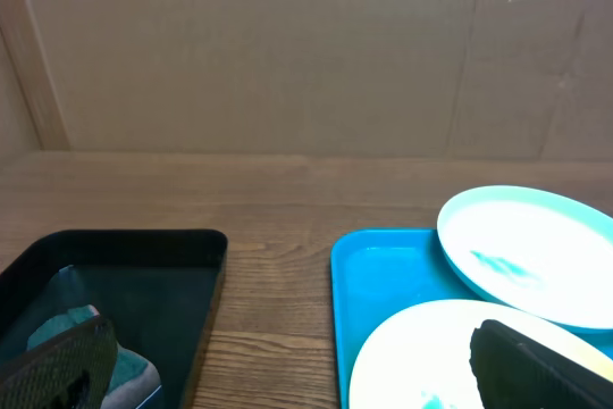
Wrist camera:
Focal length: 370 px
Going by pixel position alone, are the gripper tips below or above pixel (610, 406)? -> Above
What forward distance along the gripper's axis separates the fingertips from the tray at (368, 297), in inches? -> Roughly 7.5 inches
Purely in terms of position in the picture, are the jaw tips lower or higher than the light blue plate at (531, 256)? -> Lower
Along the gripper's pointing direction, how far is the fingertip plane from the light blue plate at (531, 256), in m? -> Roughly 0.231 meters
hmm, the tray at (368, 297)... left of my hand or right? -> Right
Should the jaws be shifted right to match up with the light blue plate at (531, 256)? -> Yep
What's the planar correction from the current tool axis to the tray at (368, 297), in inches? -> Right by 2.6 inches / down by 5.8 inches
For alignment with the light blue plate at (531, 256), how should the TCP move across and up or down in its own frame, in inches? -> Right by 9.2 inches / down by 5.1 inches
